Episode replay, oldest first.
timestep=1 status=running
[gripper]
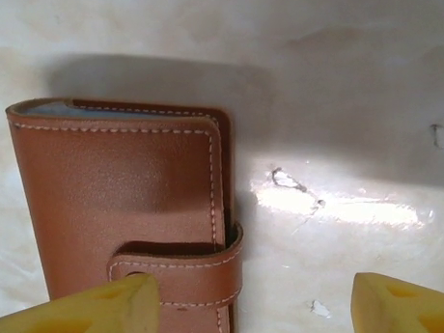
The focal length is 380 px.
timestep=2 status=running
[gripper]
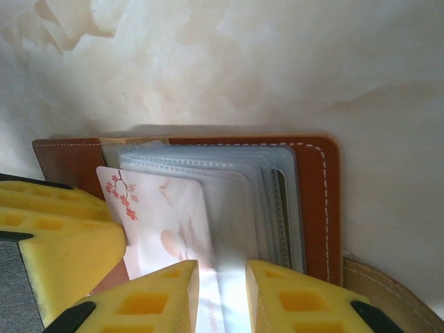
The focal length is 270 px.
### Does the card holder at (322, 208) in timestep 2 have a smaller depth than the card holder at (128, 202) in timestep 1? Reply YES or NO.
YES

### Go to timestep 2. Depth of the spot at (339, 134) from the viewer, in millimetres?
71

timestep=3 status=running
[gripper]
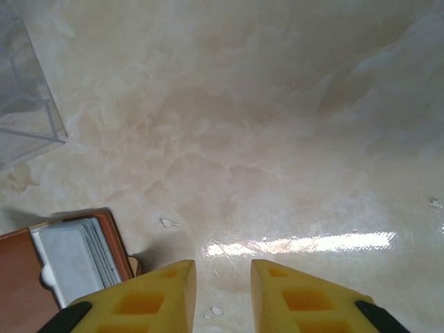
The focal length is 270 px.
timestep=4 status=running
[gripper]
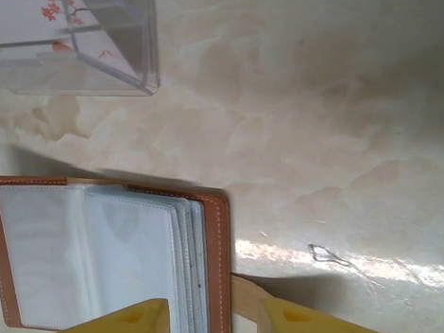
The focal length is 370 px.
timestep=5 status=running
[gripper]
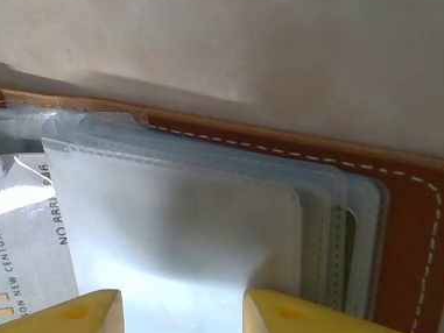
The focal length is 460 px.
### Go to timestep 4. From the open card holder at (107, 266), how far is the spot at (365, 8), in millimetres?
174

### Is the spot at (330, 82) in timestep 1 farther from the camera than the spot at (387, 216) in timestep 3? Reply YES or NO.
NO

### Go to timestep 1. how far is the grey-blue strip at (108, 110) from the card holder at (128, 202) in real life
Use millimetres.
30

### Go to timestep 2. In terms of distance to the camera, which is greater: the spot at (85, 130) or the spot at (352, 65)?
spot at (85, 130)

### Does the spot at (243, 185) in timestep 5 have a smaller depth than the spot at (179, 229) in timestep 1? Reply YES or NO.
YES

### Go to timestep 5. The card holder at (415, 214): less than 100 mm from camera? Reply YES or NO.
YES

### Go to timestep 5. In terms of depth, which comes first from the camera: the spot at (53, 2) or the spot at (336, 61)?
spot at (336, 61)

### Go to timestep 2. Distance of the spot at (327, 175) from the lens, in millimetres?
74

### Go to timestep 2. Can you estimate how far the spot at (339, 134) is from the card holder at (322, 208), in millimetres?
21

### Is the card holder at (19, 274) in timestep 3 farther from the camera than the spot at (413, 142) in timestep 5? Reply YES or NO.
YES

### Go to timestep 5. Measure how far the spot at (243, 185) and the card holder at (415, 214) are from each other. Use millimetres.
28

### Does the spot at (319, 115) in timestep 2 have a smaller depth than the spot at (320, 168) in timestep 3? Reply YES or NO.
YES

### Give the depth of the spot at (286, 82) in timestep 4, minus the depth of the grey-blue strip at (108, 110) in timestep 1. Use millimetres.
25

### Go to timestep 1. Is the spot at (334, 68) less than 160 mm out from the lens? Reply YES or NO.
YES

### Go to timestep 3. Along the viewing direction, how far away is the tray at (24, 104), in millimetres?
221

